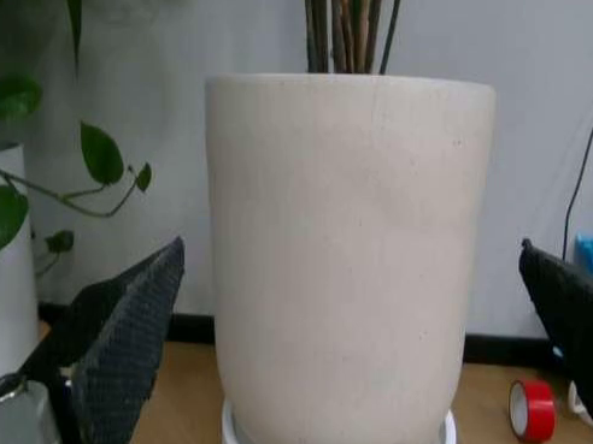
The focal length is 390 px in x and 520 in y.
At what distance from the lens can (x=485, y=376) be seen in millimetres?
934

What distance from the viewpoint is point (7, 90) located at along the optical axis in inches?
23.50

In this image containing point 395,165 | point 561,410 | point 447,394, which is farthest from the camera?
point 561,410

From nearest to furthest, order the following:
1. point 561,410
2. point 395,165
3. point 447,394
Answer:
point 395,165 < point 447,394 < point 561,410

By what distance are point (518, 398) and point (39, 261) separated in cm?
119.3

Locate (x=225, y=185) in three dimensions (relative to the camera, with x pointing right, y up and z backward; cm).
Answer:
(-9.0, 3.4, -50.2)

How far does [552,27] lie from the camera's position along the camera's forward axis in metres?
0.865

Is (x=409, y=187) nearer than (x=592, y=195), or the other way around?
(x=409, y=187)

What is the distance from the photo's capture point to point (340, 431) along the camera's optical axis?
469 mm

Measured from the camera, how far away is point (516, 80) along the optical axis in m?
0.885

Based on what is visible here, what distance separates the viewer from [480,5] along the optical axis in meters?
0.869

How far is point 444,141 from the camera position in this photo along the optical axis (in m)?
0.424

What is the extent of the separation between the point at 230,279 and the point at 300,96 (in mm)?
206

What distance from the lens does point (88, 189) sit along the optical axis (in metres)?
1.005

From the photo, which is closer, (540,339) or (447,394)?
(447,394)

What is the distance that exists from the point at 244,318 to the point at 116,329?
0.424 meters

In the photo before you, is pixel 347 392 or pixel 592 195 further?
pixel 592 195

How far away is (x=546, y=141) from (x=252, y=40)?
717 mm

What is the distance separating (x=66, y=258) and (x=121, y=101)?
0.350 meters

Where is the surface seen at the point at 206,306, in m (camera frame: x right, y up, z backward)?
(-0.240, -0.170, -1.037)

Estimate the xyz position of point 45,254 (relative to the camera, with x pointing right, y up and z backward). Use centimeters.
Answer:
(-66.6, -6.6, -103.8)

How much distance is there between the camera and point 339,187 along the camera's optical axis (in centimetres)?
41.7

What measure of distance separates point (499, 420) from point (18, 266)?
984mm
